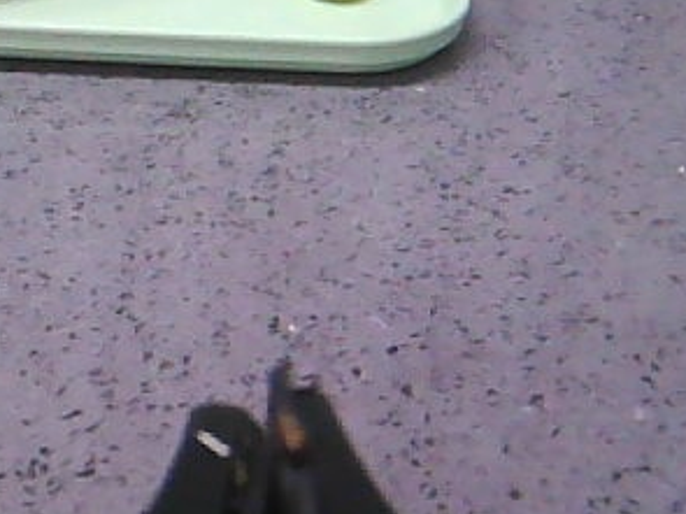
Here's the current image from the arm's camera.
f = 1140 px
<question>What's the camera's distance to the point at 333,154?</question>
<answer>28.2 centimetres.</answer>
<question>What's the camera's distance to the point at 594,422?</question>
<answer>21.3 centimetres.</answer>
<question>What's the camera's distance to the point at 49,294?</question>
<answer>23.1 centimetres.</answer>
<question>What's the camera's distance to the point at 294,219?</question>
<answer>25.9 centimetres.</answer>
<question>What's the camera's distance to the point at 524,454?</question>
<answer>20.5 centimetres.</answer>
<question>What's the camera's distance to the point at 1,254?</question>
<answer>24.1 centimetres.</answer>
